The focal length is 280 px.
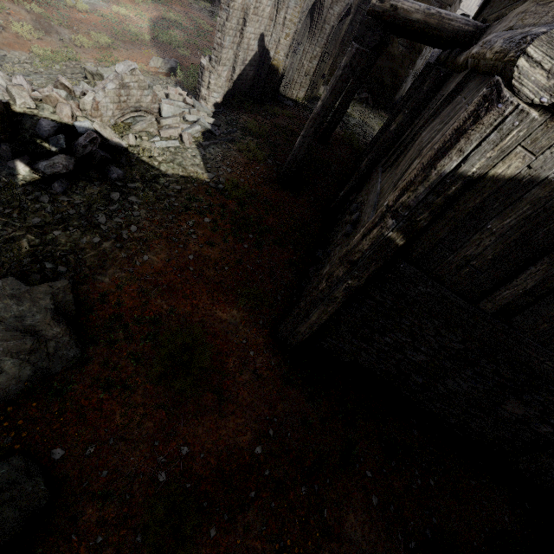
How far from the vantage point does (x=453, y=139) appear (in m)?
2.92

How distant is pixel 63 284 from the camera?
4.45 m

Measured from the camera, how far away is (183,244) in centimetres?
614

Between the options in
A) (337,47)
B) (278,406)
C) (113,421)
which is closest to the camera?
(113,421)

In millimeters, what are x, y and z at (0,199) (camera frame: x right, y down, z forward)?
(-5320, -1490, 5328)

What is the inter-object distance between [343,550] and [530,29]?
667cm

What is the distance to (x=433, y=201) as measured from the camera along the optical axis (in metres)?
3.18

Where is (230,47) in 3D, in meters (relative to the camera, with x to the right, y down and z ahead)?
(-1.60, -7.95, 9.58)

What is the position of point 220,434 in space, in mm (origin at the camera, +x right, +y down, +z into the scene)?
(-876, 2428, 4281)

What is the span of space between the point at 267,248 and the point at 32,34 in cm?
1330

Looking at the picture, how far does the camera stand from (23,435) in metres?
3.44

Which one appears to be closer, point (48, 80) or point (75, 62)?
point (48, 80)

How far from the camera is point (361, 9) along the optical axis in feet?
51.9

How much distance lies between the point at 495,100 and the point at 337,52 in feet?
61.6

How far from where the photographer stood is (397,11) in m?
5.82

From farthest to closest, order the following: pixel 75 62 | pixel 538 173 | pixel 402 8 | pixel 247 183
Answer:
pixel 75 62 → pixel 247 183 → pixel 402 8 → pixel 538 173

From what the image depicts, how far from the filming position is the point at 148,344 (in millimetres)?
4672

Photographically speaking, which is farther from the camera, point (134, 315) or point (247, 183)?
point (247, 183)

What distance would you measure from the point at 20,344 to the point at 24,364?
11.1 inches

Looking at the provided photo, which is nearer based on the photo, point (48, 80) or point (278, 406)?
point (278, 406)

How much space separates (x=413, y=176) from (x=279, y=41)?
1207cm

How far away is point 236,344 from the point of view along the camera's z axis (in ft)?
17.2

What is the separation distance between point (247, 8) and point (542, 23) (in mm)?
9669
